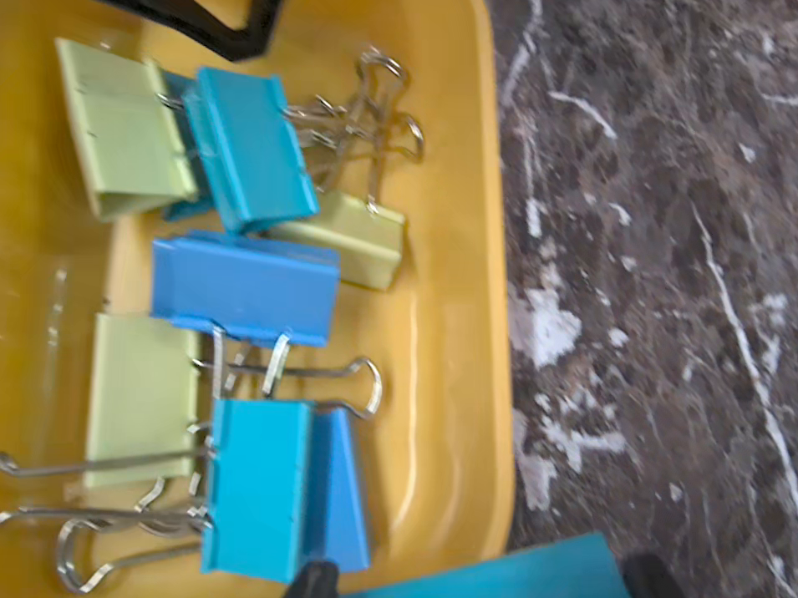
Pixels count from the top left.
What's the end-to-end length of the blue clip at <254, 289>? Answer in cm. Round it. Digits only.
6
